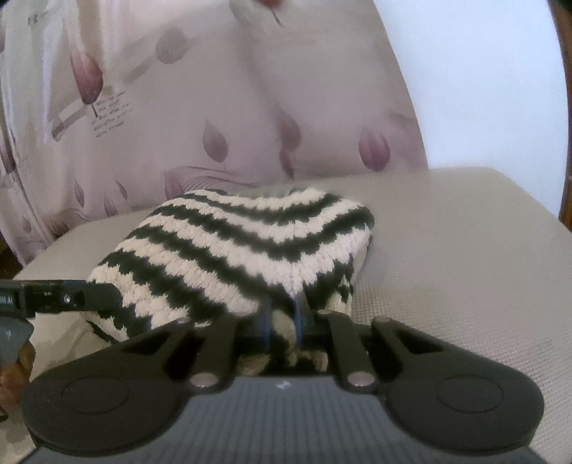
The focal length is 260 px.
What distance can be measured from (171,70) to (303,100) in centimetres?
27.4

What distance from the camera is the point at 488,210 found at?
0.260m

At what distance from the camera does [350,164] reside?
0.460 metres

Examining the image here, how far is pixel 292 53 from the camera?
36.2 centimetres

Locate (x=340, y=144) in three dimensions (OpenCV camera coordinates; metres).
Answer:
(0.108, -0.160, 0.442)

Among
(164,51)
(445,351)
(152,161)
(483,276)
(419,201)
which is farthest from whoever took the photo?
(152,161)

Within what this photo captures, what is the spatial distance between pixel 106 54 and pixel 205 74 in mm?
265

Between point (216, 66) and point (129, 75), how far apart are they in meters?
0.210

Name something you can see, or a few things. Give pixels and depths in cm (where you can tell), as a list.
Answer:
- striped knit [228,250]
- sofa seat [446,257]: 21.7 cm

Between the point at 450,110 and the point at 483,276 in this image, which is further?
the point at 450,110

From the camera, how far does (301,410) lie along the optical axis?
0.048 metres

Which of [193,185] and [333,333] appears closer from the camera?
[333,333]

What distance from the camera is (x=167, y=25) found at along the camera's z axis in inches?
14.25

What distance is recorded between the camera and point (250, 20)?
13.21 inches

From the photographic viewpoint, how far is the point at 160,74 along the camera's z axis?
42.5 centimetres

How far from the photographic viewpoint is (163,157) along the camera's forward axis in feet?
1.750

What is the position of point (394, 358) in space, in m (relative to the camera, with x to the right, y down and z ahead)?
(0.032, 0.034, 0.062)

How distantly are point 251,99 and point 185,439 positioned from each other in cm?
49.2
